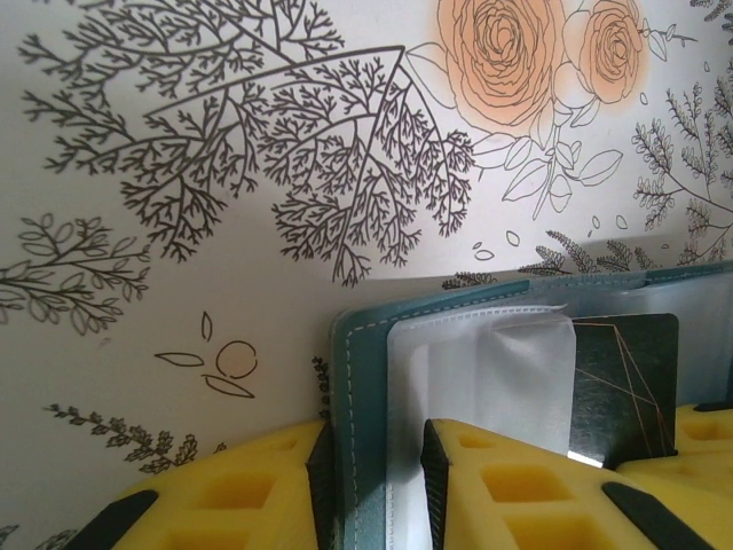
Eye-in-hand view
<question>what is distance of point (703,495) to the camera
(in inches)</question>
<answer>Roughly 4 inches from the viewpoint.</answer>
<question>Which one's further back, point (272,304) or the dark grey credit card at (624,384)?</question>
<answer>My answer is the dark grey credit card at (624,384).</answer>
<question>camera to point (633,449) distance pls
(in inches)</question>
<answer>Maybe 5 inches.</answer>
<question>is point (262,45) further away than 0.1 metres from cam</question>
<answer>No</answer>
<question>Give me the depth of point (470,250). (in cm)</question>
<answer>The camera is 11 centimetres from point (470,250).</answer>
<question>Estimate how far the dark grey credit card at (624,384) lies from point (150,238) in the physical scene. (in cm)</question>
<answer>Estimated: 12 centimetres.</answer>
